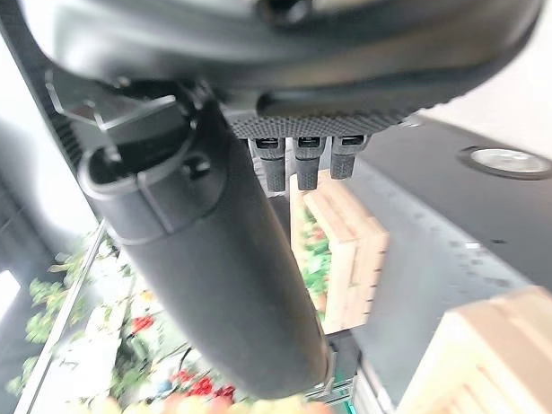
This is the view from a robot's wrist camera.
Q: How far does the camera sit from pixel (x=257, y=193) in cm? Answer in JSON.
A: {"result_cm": 6.5}
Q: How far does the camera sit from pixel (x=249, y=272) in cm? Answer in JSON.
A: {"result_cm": 6.4}
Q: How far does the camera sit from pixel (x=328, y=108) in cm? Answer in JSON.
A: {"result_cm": 6.3}
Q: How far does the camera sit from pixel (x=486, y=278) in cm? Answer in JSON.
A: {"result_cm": 43.8}
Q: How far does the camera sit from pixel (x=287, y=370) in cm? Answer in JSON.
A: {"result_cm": 8.4}
